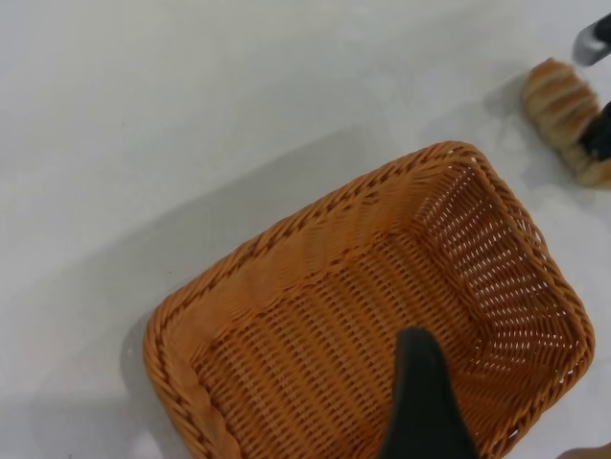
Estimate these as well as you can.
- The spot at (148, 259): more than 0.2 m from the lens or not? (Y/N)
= Y
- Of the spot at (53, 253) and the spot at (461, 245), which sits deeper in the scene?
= spot at (461, 245)
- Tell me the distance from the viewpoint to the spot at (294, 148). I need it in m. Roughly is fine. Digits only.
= 0.51
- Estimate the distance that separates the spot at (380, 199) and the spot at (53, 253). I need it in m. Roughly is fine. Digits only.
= 0.24
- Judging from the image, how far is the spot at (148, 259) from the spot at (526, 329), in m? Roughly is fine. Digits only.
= 0.29
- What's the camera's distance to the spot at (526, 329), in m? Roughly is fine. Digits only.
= 0.44
